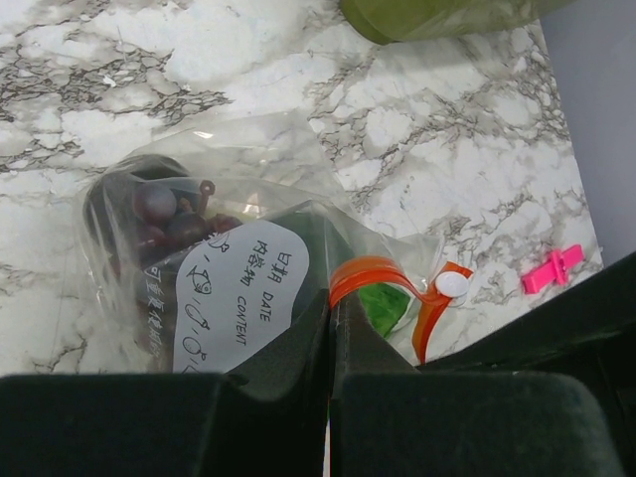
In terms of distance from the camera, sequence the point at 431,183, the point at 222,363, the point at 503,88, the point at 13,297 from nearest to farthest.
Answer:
the point at 222,363 → the point at 13,297 → the point at 431,183 → the point at 503,88

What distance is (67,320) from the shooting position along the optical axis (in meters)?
0.297

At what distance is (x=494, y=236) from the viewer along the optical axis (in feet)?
1.748

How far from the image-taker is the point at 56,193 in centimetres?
30.3

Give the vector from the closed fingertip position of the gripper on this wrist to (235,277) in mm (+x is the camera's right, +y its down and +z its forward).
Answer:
(-40, -4, 32)

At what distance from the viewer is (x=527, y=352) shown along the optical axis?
6.22 inches

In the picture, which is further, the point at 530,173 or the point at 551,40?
the point at 551,40

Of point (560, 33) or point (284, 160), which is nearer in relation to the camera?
point (284, 160)

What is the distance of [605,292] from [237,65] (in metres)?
0.341

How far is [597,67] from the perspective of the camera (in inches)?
24.97

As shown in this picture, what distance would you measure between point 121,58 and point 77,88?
0.135 feet

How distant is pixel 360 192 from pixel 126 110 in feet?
0.705

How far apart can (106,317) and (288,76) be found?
25.8 cm

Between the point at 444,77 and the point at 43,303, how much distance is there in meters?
0.471

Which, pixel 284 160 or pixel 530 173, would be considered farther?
pixel 530 173

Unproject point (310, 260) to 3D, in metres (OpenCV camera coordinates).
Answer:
(-0.003, 0.009, 0.177)

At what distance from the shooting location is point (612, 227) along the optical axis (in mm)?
681

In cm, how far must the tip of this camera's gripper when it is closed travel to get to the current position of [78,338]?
22.7

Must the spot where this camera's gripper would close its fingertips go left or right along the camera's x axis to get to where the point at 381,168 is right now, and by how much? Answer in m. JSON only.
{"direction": "right", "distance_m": 0.061}

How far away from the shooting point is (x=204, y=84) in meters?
0.365

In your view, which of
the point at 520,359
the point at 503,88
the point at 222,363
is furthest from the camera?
the point at 503,88

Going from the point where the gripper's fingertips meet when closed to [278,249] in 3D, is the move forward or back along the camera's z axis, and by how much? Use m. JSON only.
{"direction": "forward", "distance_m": 0.030}

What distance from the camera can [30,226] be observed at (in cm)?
29.4

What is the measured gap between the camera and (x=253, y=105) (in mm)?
385

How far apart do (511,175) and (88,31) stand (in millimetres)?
496

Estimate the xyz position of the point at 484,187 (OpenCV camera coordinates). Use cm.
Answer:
(21.3, -6.5, 53.3)

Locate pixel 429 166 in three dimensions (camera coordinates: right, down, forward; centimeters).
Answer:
(13.0, -8.3, 48.8)
